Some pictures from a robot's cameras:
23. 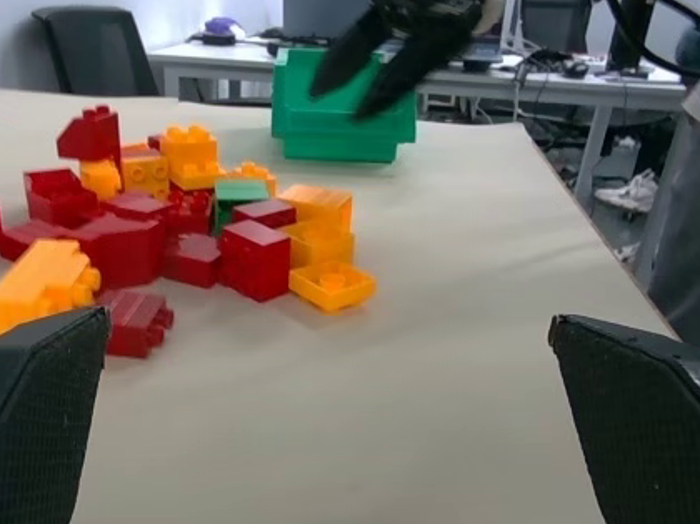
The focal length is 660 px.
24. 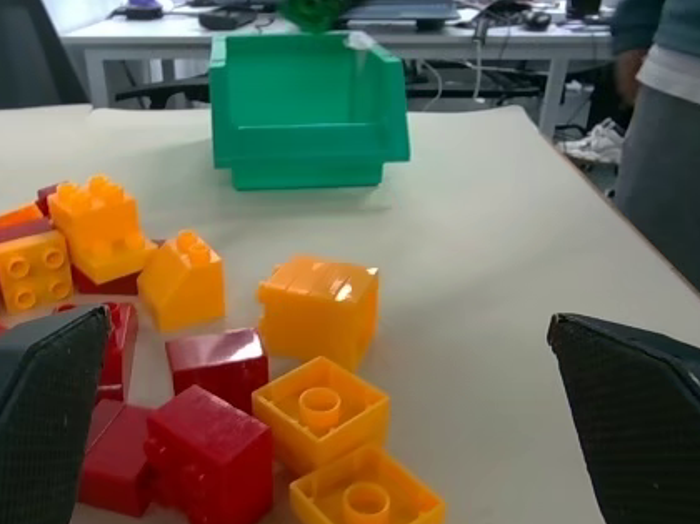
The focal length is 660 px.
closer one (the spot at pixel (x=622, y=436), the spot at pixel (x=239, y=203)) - The spot at pixel (x=622, y=436)
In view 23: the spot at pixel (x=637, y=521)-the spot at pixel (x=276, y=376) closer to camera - The spot at pixel (x=637, y=521)
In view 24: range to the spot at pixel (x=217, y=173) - 0.51 meters
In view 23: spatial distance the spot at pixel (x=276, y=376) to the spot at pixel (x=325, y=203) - 0.14 meters
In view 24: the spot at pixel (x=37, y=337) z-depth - 0.08 meters
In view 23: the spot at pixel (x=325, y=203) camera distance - 0.39 meters
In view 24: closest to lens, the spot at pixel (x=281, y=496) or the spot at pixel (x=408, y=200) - The spot at pixel (x=281, y=496)
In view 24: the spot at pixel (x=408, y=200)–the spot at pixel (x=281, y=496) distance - 0.29 meters
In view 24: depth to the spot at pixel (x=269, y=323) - 0.28 meters
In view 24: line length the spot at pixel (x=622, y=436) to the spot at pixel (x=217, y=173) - 0.45 meters
